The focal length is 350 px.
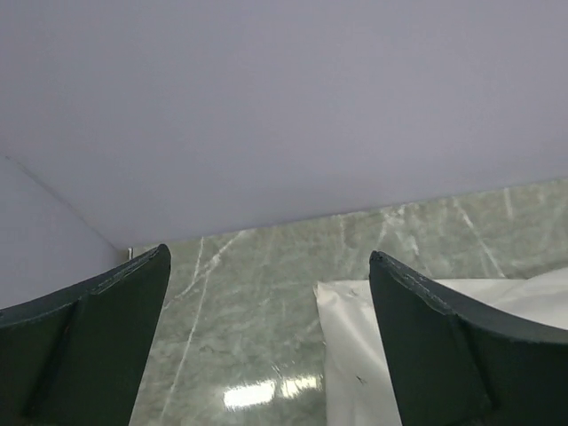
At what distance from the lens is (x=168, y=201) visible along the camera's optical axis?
0.47m

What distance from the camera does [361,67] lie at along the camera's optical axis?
1.080ft

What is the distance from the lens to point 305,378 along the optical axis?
460 mm

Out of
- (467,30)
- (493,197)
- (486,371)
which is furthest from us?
(493,197)

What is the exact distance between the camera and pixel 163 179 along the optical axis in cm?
43.5

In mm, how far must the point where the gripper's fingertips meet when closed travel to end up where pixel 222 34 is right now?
213

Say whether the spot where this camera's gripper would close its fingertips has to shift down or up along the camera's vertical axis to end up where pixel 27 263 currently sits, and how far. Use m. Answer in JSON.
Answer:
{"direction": "down", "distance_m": 0.033}

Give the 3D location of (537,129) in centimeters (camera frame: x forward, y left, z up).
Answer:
(45.6, -33.8, 11.4)

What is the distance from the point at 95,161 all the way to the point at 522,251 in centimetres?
60.2

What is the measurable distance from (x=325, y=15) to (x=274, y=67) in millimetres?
61

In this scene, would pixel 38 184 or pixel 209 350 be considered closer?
pixel 38 184

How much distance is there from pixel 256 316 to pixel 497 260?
369 millimetres

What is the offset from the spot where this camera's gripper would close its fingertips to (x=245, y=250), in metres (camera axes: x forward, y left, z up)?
(0.400, 0.053, -0.038)

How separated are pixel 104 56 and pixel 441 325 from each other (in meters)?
0.31

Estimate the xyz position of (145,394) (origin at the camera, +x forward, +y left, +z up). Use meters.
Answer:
(0.462, 0.185, -0.240)

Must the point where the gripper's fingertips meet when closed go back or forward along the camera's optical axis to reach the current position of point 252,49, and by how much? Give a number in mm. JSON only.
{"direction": "forward", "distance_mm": 146}

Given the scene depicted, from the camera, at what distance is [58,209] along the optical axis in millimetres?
430

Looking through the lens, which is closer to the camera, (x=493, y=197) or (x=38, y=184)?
(x=38, y=184)

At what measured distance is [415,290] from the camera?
0.10 metres

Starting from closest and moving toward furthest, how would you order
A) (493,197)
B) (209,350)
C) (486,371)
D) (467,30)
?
(486,371), (467,30), (209,350), (493,197)

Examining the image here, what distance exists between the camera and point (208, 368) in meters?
0.47

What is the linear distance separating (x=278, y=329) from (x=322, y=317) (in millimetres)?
65

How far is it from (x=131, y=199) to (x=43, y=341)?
1.376 feet

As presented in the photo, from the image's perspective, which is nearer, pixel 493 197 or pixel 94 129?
pixel 94 129

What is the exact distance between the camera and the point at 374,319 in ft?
1.59

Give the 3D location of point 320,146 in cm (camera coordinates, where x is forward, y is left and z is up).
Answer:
(42.3, -4.6, 8.3)

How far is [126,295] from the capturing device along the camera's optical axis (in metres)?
0.11
